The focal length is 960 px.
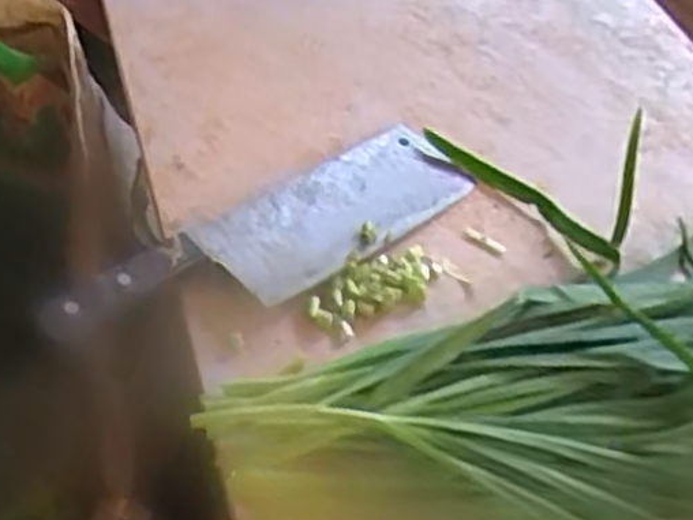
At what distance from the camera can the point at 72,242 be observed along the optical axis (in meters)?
0.69

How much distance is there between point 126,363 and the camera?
0.57 meters

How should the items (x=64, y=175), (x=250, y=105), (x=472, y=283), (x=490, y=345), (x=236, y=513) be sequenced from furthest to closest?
1. (x=64, y=175)
2. (x=250, y=105)
3. (x=472, y=283)
4. (x=490, y=345)
5. (x=236, y=513)

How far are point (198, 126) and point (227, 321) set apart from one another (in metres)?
0.16

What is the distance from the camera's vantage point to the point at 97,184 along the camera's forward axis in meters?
0.70

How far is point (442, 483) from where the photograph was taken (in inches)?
16.42

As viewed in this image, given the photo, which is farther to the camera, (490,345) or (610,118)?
(610,118)

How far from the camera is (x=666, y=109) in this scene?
655 millimetres

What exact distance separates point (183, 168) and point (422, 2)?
0.25 metres

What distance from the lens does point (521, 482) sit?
16.59 inches

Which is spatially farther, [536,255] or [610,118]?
[610,118]

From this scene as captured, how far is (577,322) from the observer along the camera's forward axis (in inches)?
19.11

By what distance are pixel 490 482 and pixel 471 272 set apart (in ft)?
0.48

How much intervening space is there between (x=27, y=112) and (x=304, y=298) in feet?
0.94

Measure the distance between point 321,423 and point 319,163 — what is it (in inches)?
7.58

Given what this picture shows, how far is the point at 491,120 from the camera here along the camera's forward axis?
615 mm

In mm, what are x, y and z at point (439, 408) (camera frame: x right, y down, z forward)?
(40, 65, 426)

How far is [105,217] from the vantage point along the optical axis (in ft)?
2.28

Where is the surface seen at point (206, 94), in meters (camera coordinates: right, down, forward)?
(-0.089, -0.105, 0.607)

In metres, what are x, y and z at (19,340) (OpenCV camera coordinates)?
(-0.245, 0.061, 0.706)

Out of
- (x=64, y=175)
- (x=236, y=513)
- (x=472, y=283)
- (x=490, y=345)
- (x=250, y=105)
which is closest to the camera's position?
(x=236, y=513)

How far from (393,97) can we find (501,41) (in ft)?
0.38
